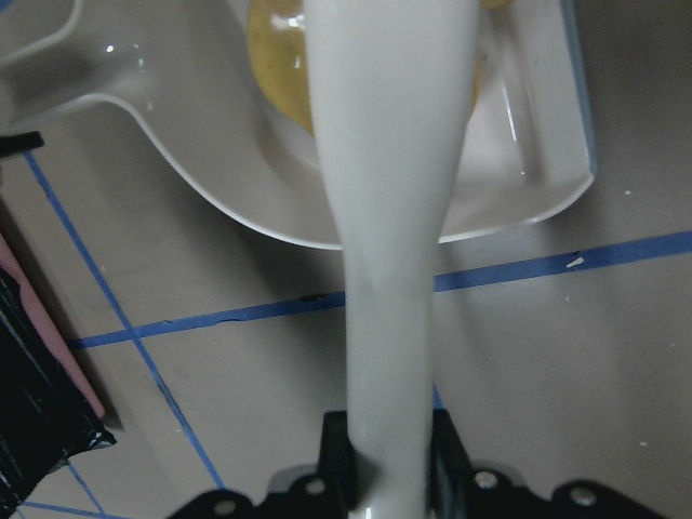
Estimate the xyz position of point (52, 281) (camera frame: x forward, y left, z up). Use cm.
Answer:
(41.6, 25.0, -2.1)

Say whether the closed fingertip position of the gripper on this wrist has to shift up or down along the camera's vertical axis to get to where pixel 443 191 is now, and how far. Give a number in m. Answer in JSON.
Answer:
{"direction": "up", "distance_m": 0.076}

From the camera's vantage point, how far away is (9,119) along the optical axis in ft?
0.708

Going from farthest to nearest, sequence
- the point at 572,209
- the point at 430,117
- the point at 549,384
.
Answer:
the point at 549,384 > the point at 572,209 > the point at 430,117

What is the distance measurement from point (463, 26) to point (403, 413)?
0.094 meters

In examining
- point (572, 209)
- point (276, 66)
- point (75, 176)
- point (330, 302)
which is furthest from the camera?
point (75, 176)

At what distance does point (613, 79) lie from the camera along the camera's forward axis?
7.69 inches

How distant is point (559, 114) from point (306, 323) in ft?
0.626

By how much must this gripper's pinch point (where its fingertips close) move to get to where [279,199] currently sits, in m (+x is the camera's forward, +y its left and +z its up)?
(0.067, 0.044, 0.086)

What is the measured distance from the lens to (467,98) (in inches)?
4.77

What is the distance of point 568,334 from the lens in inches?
9.88

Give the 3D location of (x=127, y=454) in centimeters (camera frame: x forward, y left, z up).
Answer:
(49.8, 22.5, -19.8)

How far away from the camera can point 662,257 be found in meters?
0.218

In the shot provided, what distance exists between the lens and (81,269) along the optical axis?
391 mm

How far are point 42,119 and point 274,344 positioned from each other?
0.189m

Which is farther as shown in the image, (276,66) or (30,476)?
(30,476)

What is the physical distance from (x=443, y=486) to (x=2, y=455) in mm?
420

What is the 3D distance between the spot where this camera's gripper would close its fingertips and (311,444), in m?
0.230

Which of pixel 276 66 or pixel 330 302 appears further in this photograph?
pixel 330 302

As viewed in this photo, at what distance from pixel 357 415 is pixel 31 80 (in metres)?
0.205

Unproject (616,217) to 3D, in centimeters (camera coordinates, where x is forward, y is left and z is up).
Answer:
(21.8, -11.5, 1.7)

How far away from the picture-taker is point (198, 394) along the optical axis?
0.402m

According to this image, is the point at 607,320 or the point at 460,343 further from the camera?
the point at 460,343

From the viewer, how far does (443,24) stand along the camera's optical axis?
11.1 cm

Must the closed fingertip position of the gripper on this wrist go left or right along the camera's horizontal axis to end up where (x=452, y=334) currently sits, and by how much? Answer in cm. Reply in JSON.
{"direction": "right", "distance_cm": 4.5}

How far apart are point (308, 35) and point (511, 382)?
22.2cm

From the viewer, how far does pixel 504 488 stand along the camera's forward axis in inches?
4.34
